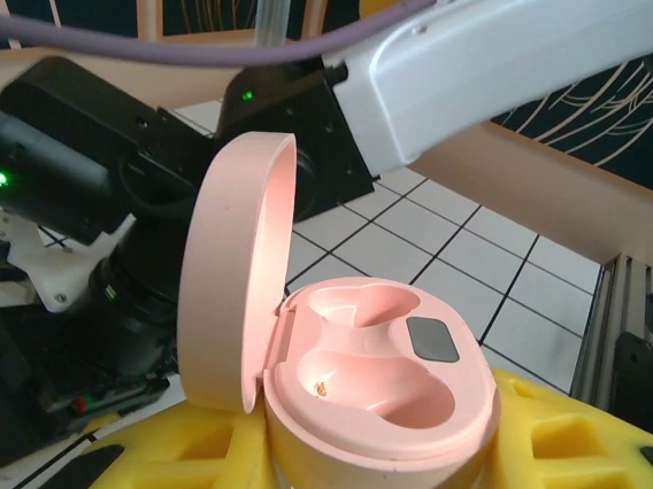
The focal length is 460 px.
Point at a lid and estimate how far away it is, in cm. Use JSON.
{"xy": [236, 255], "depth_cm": 5.8}
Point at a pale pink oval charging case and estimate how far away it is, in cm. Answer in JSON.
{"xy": [371, 372], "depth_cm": 7.9}
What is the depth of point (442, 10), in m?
0.192
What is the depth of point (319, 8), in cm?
82.0
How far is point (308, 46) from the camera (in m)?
0.207
